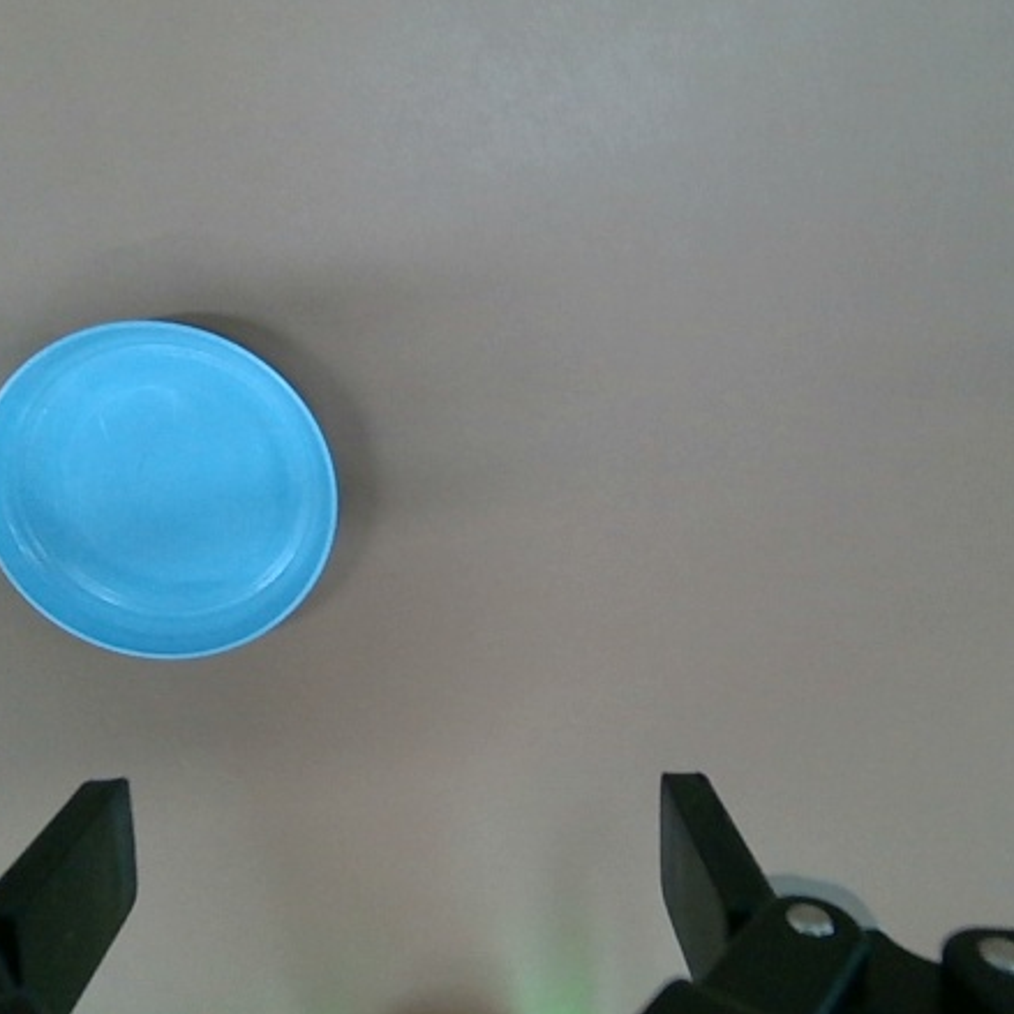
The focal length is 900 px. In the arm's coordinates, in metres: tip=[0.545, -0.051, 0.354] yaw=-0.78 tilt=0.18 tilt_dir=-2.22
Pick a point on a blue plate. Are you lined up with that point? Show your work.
Blue plate: pixel (155, 488)
Spot straight below the gripper: (414, 388)
Offset right in the image ≈ -0.149 m
Offset up in the image ≈ -0.054 m
Image right, in the arm's axes = (cos(yaw), sin(yaw)) = (cos(-0.78), sin(-0.78)) = (0.711, -0.703)
Image up, in the arm's axes = (-sin(yaw), cos(yaw)) = (0.703, 0.711)
Move = offset right × image right + offset up × image up = -0.149 × (0.711, -0.703) + (-0.054) × (0.703, 0.711) = (-0.144, 0.066) m
Goal = tip + move = (0.545, -0.051) + (-0.144, 0.066) = (0.401, 0.015) m
Distance to move = √((-0.144)² + 0.066²) = 0.158 m
Lined up (within 0.02 m)? 0.158 ≥ 0.02, so no
